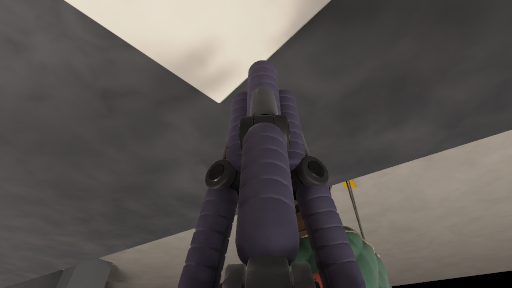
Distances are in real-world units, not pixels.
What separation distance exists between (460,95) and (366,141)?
0.081m

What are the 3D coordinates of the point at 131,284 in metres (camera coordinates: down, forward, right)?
(2.147, 4.029, -1.903)

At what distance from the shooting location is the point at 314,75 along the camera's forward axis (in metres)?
0.199

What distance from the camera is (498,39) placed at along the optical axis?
178 mm

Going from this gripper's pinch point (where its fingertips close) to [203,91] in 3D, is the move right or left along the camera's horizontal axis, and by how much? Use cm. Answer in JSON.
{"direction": "left", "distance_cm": 4.4}

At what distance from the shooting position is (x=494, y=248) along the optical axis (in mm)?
2846

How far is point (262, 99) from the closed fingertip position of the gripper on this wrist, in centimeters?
3.1

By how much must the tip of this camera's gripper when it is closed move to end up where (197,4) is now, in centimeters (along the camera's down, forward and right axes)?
(-6.2, 2.3, -3.8)

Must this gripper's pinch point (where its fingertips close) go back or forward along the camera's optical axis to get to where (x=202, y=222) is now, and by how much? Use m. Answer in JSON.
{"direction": "back", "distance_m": 0.033}

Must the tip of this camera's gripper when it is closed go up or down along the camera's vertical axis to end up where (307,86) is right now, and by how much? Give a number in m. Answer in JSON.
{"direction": "up", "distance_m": 0.025}

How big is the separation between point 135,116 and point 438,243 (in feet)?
11.118

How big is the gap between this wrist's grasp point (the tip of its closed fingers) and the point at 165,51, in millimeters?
89

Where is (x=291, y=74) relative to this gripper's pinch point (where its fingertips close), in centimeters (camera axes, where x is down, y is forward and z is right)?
(-3.3, 6.8, 2.3)

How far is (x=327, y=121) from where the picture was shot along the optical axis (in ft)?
0.772

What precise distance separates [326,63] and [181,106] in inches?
4.78

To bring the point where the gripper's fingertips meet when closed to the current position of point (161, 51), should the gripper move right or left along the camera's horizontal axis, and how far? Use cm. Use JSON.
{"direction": "left", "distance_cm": 6.7}

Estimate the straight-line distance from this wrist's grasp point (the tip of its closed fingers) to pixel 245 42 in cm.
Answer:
6.2

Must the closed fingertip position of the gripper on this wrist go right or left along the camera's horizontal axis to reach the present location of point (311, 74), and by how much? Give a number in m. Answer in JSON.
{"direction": "right", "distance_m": 0.038}

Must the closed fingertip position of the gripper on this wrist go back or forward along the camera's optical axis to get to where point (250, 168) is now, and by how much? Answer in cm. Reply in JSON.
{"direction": "back", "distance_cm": 6.4}

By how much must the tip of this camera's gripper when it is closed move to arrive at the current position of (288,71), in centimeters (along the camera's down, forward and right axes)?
(-3.4, 6.6, 2.0)
